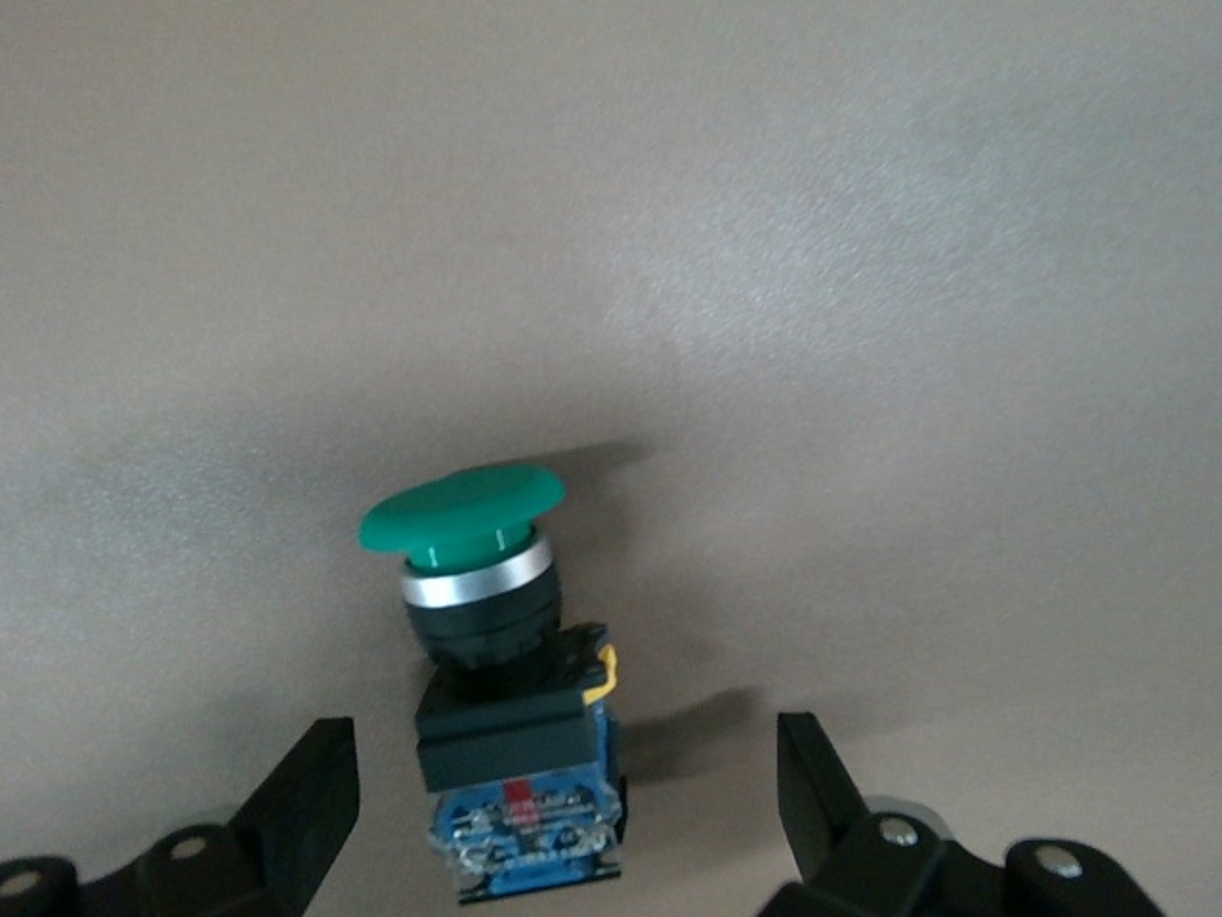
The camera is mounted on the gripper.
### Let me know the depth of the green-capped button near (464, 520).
13.4 cm

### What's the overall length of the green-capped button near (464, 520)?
3.9 cm

